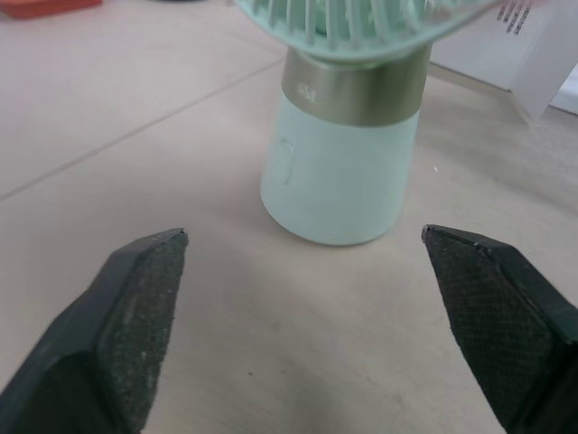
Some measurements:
Prompt: Which of pixel (x=161, y=274) and pixel (x=269, y=284) is at the front, depth-wise?
Response: pixel (x=161, y=274)

Prompt: How much further from the lens than pixel (x=235, y=393) is pixel (x=496, y=149)?
Response: 12.8cm

Prompt: whether pixel (x=316, y=308) is farther from the viewer than pixel (x=237, y=391)
Reply YES or NO.
Response: YES

Prompt: What distance is pixel (x=433, y=174) from the camera at?
Response: 22.9cm

Prompt: Kindly provide the distance between pixel (x=269, y=284) and pixel (x=237, y=391).
Response: 4.8cm

Prompt: Checking: how far is pixel (x=316, y=308) from pixel (x=433, y=174)?
Response: 12.9cm

